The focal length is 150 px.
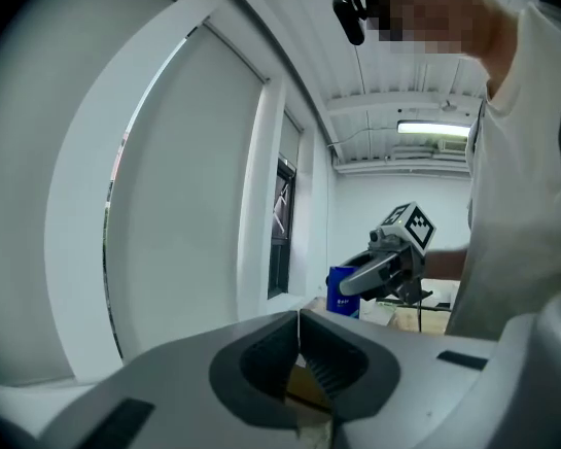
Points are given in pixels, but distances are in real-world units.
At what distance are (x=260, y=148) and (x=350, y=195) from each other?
7.955ft

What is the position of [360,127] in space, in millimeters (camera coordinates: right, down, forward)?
(1234, -1578, 2070)

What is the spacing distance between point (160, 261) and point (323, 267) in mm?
2121

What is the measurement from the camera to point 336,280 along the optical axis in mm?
213

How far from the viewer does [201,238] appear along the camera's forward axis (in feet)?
2.785

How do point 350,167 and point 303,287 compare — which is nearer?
point 303,287

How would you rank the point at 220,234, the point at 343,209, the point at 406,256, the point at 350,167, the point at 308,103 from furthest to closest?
the point at 343,209 → the point at 350,167 → the point at 308,103 → the point at 220,234 → the point at 406,256

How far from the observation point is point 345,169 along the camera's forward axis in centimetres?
276.5

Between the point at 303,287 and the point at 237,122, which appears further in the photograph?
the point at 303,287

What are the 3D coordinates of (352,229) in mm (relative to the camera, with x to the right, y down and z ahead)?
(1413, 82, 2854)

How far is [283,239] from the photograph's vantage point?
1.806 meters

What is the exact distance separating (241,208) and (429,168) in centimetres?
313.6

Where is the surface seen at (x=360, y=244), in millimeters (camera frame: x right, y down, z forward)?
(1545, 380, 2740)

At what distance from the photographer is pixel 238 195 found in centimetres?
108.6

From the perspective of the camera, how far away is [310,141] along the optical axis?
74.76 inches

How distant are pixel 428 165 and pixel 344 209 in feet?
5.887

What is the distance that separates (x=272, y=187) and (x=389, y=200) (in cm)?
263.6

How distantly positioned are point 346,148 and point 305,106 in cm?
148.5

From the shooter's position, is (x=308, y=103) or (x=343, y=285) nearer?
(x=343, y=285)

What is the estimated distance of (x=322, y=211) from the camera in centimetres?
218.8

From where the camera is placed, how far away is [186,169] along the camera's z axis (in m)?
0.762

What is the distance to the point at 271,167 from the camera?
107.8 cm

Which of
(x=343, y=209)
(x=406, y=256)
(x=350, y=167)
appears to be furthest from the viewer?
(x=343, y=209)
